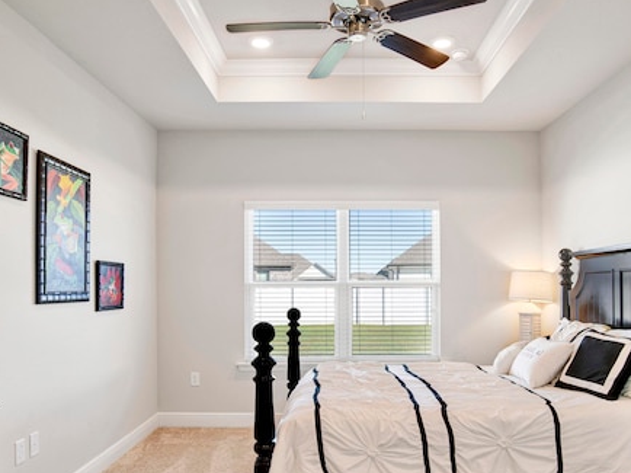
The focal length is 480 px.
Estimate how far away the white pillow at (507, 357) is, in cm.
331.6
